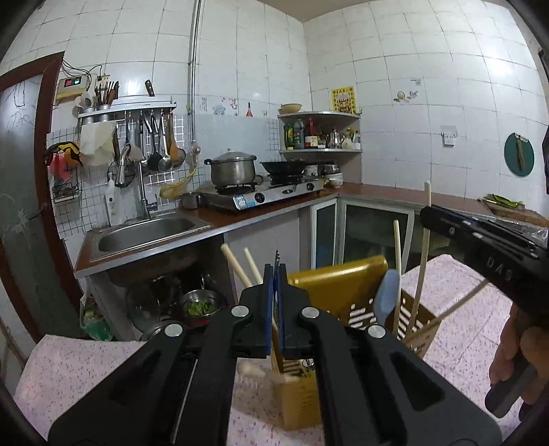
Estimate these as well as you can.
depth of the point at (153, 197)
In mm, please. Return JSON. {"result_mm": 1070}
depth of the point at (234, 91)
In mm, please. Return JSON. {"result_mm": 1382}
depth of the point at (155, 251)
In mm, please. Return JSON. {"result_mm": 641}
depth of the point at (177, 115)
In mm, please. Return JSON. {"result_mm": 1133}
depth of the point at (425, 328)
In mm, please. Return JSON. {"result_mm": 127}
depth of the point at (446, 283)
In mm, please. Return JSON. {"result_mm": 346}
